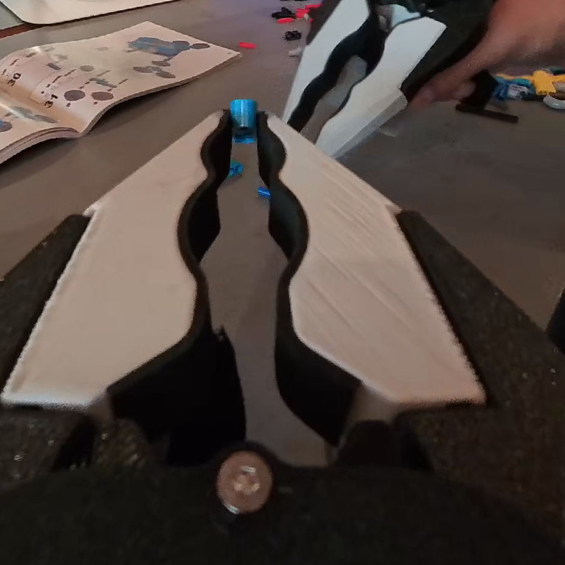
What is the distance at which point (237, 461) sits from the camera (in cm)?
6.0

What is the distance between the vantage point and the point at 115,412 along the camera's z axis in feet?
0.22

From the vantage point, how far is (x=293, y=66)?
0.42 metres

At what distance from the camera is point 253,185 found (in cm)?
30.5

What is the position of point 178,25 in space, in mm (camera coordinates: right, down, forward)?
(-112, -274, 463)

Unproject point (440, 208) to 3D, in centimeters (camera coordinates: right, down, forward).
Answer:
(9.5, -5.1, 30.7)

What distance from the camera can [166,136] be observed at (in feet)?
1.09

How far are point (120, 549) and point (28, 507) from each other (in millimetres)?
11

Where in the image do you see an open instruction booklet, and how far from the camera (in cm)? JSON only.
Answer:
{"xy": [21, 110], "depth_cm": 31.0}

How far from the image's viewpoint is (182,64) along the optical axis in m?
0.40

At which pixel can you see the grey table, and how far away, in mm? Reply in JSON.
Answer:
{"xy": [459, 199], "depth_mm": 314}

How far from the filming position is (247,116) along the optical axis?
0.13 m

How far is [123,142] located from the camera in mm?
322
